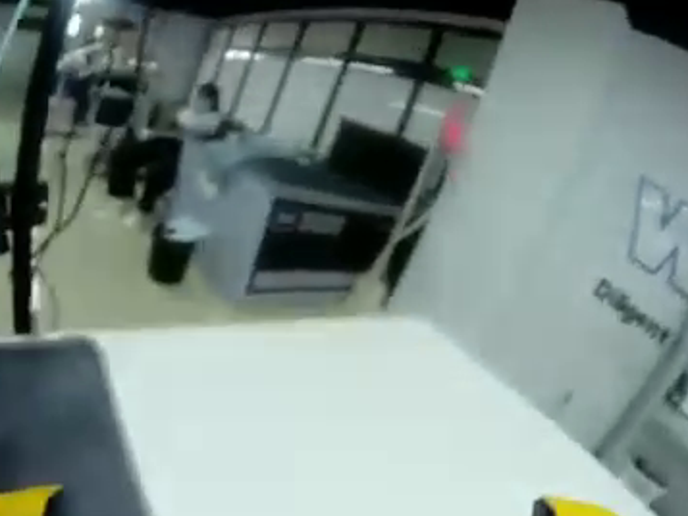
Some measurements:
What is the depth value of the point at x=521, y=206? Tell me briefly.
Maybe 2.26 metres.

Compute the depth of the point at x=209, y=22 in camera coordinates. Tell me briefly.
5.15 metres.

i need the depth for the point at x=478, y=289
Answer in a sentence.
It's 2.40 metres away.

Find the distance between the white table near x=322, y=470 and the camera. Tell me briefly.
Around 0.37 metres.

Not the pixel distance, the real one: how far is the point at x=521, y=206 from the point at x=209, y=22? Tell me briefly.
Around 5.25 metres, point to point.

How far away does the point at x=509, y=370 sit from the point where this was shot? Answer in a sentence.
The camera is 2.27 metres from the point at x=509, y=370.

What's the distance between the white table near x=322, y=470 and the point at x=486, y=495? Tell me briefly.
Around 0.22 metres, point to point.

